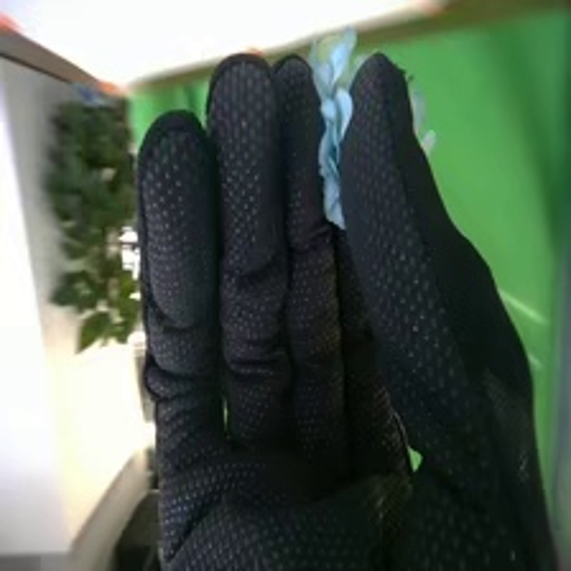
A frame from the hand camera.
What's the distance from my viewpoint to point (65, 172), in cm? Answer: 245.5 centimeters
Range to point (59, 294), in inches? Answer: 96.4 inches
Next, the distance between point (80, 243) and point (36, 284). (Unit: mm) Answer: 375 millimeters
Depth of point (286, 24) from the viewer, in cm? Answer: 21.9 centimeters
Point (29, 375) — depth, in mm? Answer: 2295 millimeters
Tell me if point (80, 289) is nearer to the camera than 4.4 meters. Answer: Yes
